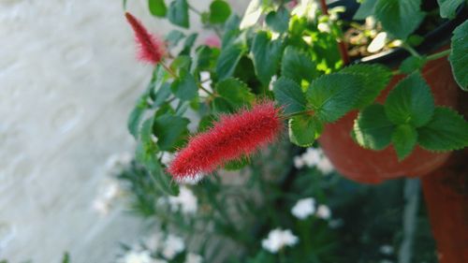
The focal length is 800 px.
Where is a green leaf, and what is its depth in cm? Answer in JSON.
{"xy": [152, 160], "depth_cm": 50.2}
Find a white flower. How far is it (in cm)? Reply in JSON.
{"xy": [279, 240], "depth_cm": 78.8}
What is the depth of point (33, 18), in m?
0.745
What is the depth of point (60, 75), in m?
0.783
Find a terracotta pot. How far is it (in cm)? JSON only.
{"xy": [387, 156], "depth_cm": 54.0}
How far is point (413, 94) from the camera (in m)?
0.462
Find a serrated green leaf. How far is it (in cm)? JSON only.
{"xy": [410, 102], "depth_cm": 46.1}
